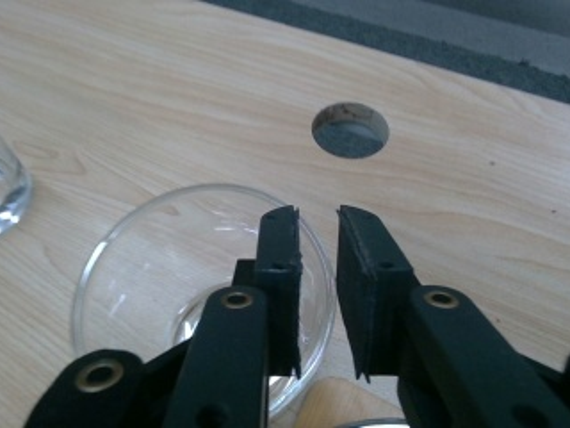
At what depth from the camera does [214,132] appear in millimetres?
252

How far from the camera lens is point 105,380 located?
0.191 ft

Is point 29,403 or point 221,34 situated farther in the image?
point 221,34

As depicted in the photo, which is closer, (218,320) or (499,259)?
(218,320)

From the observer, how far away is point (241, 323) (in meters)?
0.07

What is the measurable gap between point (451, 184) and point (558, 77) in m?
1.20

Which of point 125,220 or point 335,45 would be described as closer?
point 125,220

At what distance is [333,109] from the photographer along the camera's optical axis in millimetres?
264

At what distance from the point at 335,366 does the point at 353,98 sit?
17.5 centimetres

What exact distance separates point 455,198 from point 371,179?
4.9 centimetres

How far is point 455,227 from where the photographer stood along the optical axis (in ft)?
0.70

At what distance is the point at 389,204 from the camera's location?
0.22 meters

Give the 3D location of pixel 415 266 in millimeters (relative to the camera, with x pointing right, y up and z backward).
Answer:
(68, -27, -201)

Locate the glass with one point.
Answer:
(175, 259)

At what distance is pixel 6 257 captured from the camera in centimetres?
20.8

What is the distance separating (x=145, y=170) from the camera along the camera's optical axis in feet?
0.78

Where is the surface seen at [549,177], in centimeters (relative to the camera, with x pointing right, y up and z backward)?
(15.7, 2.2, -22.9)

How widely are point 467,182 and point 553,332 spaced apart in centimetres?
8.9
